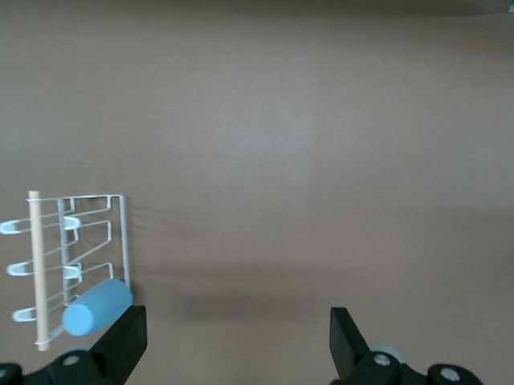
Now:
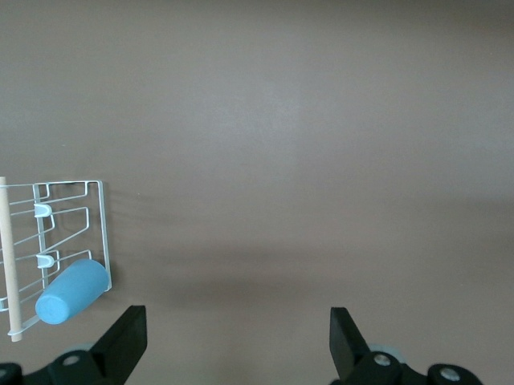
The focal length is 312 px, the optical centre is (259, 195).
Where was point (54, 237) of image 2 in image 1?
[76, 250]
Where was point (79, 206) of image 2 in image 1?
[101, 220]
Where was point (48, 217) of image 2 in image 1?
[72, 230]
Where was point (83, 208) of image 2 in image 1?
[105, 222]
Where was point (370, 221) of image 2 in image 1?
[384, 234]
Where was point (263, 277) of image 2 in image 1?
[279, 290]
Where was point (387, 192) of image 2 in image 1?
[400, 206]
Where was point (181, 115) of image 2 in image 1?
[201, 133]
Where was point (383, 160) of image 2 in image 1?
[396, 174]
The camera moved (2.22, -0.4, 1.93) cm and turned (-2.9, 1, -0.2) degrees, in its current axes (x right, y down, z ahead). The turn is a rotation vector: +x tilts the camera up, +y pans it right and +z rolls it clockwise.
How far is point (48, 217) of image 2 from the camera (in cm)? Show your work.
Same point in image 1: (72, 230)
Lens distortion: small
Corrected for the turn = (72, 230) rotated by (2.9, -1, 0.2) degrees = (65, 214)
Shift in x = 65 - 48 = 17 px
Pixels from centre = 65 - 259 = -194 px
Depth = (focal length * move right - pixels from centre * move ahead) / shift = (312 * 2.22 - (-194) * 1.93) / 17 = (692.64 - (-374.42)) / 17 = 1067.06 / 17 = 62.8 cm
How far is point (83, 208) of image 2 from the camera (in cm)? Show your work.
Same point in image 1: (105, 222)
Lens distortion: small
Corrected for the turn = (105, 222) rotated by (2.9, -1, 0.2) degrees = (99, 206)
Shift in x = 99 - 83 = 16 px
Pixels from centre = 99 - 259 = -160 px
Depth = (focal length * move right - pixels from centre * move ahead) / shift = (312 * 2.22 - (-160) * 1.93) / 16 = (692.64 - (-308.8)) / 16 = 1001.44 / 16 = 62.6 cm
